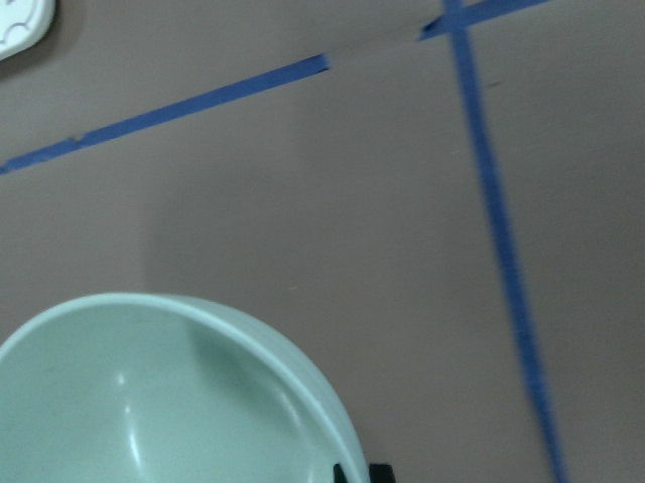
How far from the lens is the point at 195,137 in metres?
0.295

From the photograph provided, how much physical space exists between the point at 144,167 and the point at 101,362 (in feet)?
0.505

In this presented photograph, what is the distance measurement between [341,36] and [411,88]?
0.051m

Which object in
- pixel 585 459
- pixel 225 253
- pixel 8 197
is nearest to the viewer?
pixel 585 459

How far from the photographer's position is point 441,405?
24.6 centimetres

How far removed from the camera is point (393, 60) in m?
0.250

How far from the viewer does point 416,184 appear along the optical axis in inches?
9.75

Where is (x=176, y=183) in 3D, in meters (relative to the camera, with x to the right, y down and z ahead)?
(-0.095, -0.036, 0.300)

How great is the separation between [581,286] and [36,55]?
1.267 feet

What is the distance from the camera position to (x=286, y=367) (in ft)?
0.564

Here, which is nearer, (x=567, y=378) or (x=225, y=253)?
(x=567, y=378)

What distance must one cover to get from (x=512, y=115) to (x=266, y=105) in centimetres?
13.7

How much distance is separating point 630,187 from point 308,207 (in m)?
0.160

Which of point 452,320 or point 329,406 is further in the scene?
point 452,320

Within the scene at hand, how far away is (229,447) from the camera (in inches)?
7.67

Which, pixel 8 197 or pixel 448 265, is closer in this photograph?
pixel 448 265

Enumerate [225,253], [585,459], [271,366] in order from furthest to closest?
[225,253] → [585,459] → [271,366]

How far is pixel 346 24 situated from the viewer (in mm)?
258

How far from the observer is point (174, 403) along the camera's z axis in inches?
7.81

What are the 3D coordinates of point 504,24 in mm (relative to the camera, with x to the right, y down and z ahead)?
(90, -107, 231)

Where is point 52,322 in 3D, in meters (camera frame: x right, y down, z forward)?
(-0.108, 0.033, 0.186)

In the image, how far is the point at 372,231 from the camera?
25.7 cm

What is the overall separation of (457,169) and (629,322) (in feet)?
0.353
